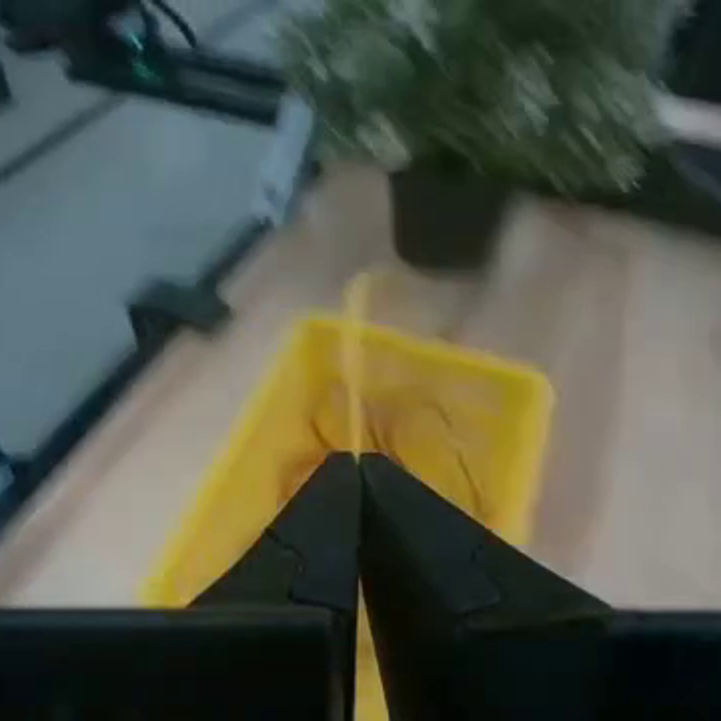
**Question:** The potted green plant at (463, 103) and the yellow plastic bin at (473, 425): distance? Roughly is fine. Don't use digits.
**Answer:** Fourteen centimetres

